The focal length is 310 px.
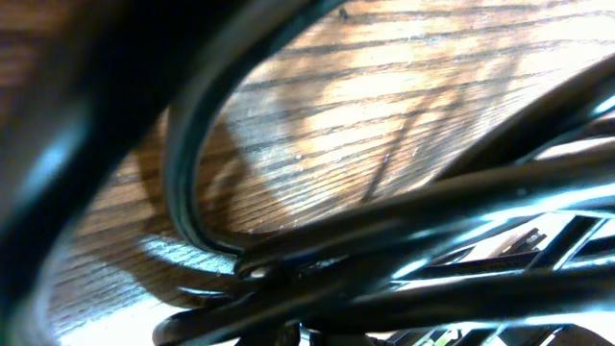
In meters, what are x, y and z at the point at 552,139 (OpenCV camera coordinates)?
(0.057, -0.008, 0.072)

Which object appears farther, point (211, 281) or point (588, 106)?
point (211, 281)

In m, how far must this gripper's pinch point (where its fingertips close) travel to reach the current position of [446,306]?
0.039

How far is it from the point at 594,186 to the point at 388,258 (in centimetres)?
4.6

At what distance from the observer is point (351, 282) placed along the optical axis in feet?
0.269

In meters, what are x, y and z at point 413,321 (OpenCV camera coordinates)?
(0.027, 0.038, 0.080)

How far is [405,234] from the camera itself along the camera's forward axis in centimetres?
7.5

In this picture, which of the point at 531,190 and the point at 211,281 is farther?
the point at 211,281

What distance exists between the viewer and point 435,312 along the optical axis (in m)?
0.080

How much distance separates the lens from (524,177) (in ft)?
0.221

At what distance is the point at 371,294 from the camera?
83 millimetres

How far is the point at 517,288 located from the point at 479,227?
0.020 metres

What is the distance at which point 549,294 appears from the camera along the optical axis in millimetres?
74

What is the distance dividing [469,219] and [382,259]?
0.90 inches

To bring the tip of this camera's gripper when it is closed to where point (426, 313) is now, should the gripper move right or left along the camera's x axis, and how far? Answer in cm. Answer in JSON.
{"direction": "right", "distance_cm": 3.1}

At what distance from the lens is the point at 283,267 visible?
0.086m

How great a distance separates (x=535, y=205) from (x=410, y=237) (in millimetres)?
27

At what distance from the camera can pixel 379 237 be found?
0.077m

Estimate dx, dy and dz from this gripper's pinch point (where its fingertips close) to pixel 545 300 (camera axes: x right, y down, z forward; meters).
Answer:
(0.058, -0.003, -0.021)

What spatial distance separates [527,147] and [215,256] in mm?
84

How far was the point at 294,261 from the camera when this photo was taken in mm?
85

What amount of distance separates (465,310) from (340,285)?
32 mm

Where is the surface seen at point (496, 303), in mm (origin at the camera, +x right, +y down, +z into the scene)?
(46, 31, 76)
